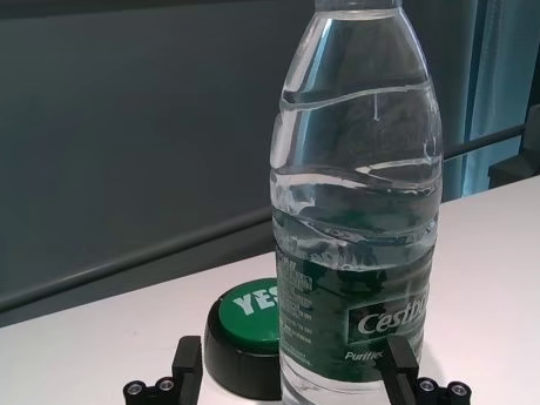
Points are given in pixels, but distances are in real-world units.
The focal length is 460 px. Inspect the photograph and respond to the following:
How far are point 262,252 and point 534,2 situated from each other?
85.4 cm

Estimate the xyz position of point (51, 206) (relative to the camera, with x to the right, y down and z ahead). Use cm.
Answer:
(-34.7, 0.6, 72.6)

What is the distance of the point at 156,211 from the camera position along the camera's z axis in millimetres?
820

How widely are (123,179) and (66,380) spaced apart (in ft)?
1.722

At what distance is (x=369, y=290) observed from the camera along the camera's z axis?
0.161m

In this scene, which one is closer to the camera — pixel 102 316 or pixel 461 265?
pixel 102 316

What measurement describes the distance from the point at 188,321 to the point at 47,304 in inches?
13.78

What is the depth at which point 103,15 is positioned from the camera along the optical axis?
67.6 centimetres

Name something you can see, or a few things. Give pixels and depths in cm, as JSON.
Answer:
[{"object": "bottle", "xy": [358, 201], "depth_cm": 14.9}, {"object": "low black-and-green round button", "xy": [244, 317], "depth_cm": 26.3}]

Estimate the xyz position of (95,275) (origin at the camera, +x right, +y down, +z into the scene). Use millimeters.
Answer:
(-245, 102, 639)

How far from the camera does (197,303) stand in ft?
1.145

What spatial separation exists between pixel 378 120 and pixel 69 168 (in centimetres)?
67.4

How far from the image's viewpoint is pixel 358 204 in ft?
0.491

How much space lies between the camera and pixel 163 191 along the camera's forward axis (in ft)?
2.669

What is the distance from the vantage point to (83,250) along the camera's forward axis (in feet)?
2.542

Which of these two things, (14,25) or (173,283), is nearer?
(173,283)

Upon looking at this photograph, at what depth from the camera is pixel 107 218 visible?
0.778m

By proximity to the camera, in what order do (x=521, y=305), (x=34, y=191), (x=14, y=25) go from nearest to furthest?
(x=521, y=305) < (x=14, y=25) < (x=34, y=191)
